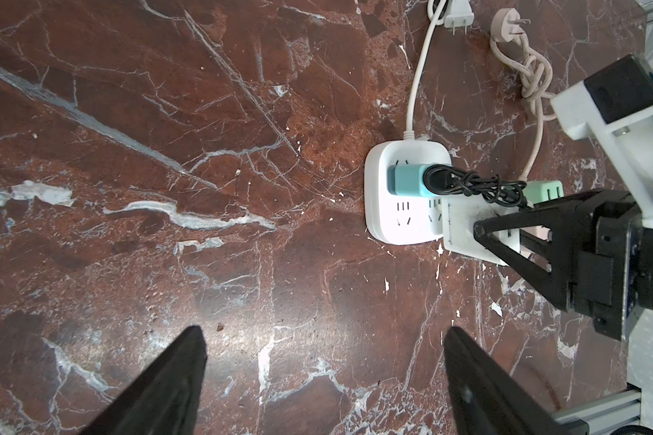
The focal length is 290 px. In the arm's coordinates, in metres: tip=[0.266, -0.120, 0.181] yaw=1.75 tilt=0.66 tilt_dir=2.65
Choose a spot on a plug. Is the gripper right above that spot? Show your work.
Plug: pixel (459, 16)
Spot straight below the gripper: (236, 250)
Gap right in the image: about 0.240 m
Gap up in the image: about 0.233 m
Image right, in the arm's axes = (cos(yaw), sin(yaw)) = (cos(1.75), sin(1.75)) = (-0.178, 0.984)
Image up, in the arm's axes = (-sin(yaw), cos(yaw)) = (-0.984, -0.178)
Move = gap right * image right + gap up * image up = 0.240 * (-0.178, 0.984) + 0.233 * (-0.984, -0.178) = (-0.272, 0.195) m
Target = tip + move = (0.266, -0.120) + (-0.272, 0.195) = (-0.006, 0.075) m
Length of the move = sqrt((-0.272)^2 + 0.195^2) = 0.335 m
Lined up (within 0.02 m)? 0.335 >= 0.02, so no
